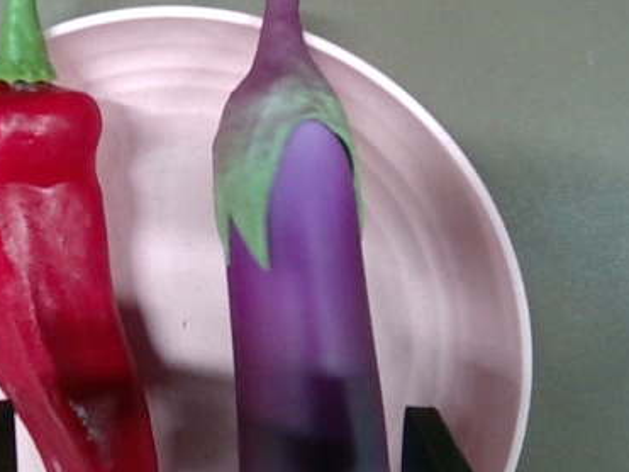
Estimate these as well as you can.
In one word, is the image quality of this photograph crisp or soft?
Soft
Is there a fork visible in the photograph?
No, there is no fork visible in the photograph.
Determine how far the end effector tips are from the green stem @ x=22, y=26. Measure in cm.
11.5 centimeters
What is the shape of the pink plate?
The pink plate is round.
